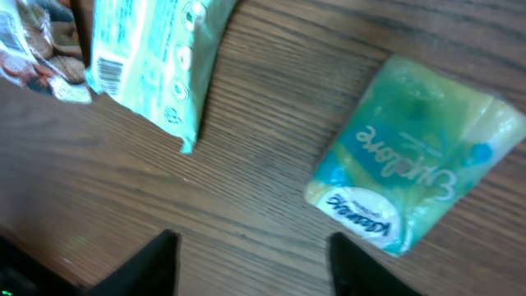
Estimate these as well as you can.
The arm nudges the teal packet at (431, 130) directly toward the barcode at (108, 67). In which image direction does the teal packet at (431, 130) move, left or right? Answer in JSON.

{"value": "left"}

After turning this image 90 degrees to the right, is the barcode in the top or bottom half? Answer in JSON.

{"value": "top"}

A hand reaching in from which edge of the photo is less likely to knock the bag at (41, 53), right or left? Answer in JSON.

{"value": "right"}

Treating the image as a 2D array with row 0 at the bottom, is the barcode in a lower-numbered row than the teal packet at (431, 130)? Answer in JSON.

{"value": "no"}

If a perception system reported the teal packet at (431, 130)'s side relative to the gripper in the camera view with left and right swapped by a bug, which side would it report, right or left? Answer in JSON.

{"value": "left"}

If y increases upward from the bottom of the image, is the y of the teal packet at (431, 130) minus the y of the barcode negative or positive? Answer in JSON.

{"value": "negative"}

